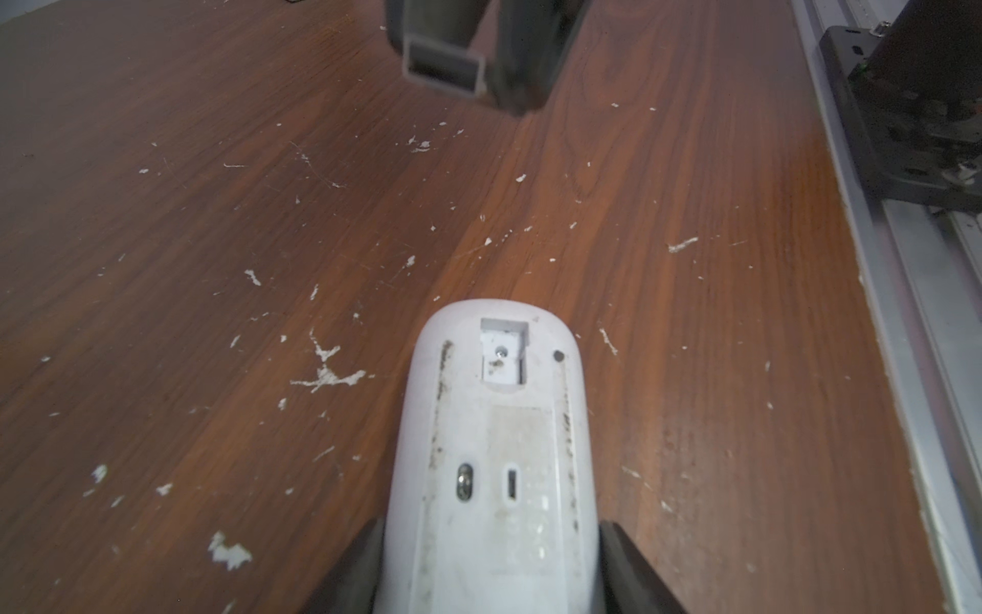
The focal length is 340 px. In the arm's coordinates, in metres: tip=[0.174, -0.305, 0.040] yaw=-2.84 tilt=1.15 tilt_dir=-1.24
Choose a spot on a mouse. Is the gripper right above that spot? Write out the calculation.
Mouse: at (491, 453)
Going straight down, the gripper lands at: (491, 524)
Gap right in the picture ≈ 0.001 m
Gap up in the picture ≈ 0.013 m
Picture right, in the arm's axes = (cos(yaw), sin(yaw)) = (cos(-2.84), sin(-2.84)) = (-0.955, -0.297)
Picture up, in the arm's axes = (-sin(yaw), cos(yaw)) = (0.297, -0.955)
Move = gap right * picture right + gap up * picture up = 0.001 * (-0.955, -0.297) + 0.013 * (0.297, -0.955) = (0.003, -0.013) m
New position = tip + move = (0.174, -0.305) + (0.003, -0.013) = (0.177, -0.318) m
Distance to move = sqrt(0.003^2 + (-0.013)^2) = 0.013 m
Lined up (within 0.02 m)? 0.013 < 0.02, so yes
